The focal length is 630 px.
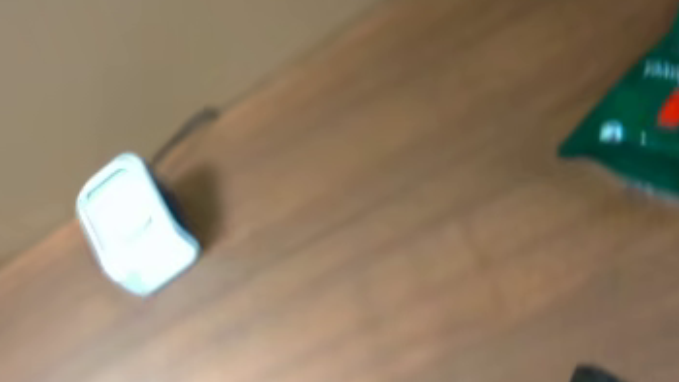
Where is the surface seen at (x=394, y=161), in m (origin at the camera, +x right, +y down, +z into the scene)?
(0.053, -0.029, 0.636)

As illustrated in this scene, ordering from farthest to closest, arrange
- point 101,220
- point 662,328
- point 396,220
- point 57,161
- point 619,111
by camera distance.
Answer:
point 57,161 > point 101,220 > point 396,220 > point 619,111 > point 662,328

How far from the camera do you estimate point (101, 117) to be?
0.71 m

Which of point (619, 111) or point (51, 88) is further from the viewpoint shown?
point (51, 88)

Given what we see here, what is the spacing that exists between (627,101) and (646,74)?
30 mm

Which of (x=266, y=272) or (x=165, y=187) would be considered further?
(x=165, y=187)

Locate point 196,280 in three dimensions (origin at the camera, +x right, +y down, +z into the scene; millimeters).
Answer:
(-156, 97, 677)

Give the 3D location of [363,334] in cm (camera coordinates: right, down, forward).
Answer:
(1.9, 12.6, 56.8)

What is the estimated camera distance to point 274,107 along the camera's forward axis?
2.434ft

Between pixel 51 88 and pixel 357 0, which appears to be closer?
pixel 51 88

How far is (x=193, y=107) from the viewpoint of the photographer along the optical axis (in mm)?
753

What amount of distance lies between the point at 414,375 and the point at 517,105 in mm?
263

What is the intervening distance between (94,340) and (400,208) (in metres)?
0.38

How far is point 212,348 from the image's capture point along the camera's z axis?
2.066 feet

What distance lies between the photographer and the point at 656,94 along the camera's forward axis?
1.722 ft

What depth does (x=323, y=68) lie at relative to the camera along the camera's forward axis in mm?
736

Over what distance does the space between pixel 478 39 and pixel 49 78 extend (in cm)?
45.4

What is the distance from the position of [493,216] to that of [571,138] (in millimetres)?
90

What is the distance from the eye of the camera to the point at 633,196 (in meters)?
0.53

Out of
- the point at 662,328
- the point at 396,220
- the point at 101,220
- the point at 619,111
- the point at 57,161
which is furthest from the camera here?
the point at 57,161

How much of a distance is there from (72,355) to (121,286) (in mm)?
96

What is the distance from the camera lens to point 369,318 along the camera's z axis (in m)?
0.57

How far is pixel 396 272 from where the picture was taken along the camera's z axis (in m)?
0.58
